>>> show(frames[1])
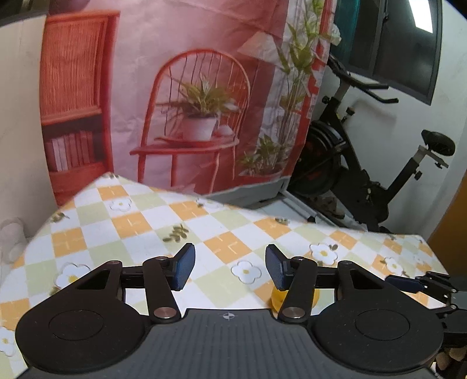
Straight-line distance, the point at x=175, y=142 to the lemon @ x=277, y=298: 641 millimetres.
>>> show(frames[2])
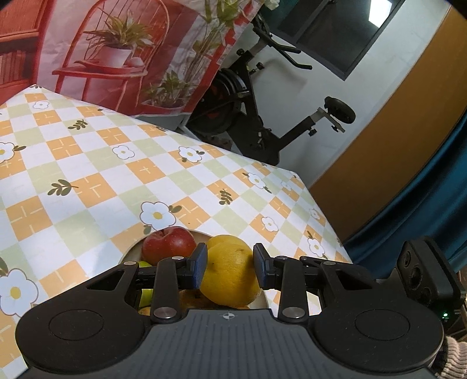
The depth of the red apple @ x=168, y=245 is 213 millimetres.
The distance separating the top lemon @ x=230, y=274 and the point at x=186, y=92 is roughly 1235 millimetres.
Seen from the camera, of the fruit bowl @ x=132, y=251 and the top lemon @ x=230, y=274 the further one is the fruit bowl.
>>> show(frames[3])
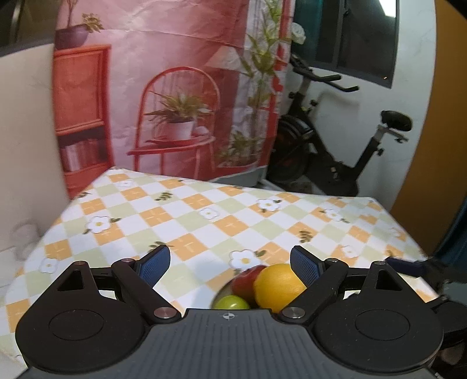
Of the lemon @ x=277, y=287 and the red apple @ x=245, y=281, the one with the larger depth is the red apple.
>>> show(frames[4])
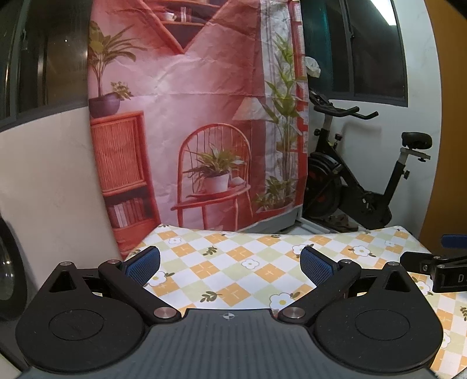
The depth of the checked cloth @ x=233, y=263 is 545 millimetres.
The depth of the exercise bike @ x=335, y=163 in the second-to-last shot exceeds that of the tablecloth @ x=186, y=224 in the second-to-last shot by 704 millimetres.
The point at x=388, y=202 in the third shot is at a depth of 1248 millimetres.
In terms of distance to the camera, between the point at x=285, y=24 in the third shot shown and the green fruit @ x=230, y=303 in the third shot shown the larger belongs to the point at x=285, y=24 in the third shot shown.
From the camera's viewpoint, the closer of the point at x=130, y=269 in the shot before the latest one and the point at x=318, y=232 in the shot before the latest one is the point at x=130, y=269 in the shot before the latest one.
